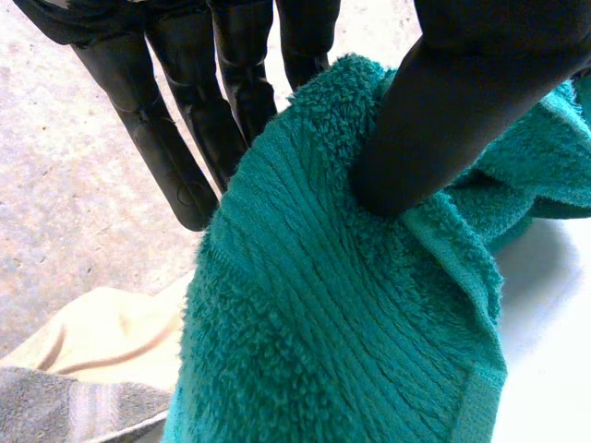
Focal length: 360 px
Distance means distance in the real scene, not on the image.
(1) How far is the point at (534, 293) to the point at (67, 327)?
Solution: about 468 mm
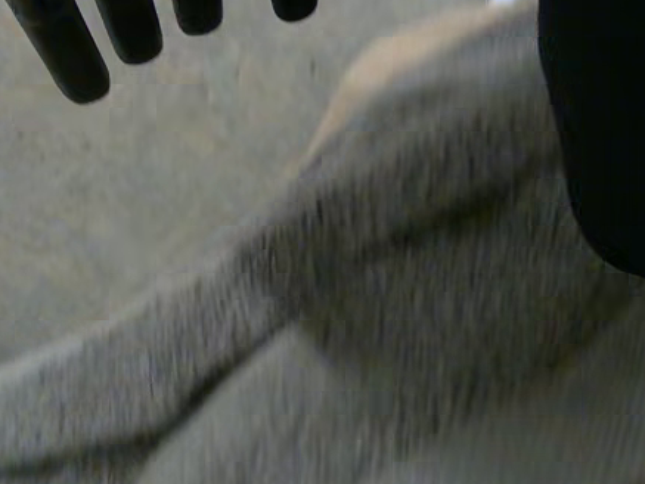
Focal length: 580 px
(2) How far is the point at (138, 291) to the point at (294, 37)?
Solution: about 254 mm
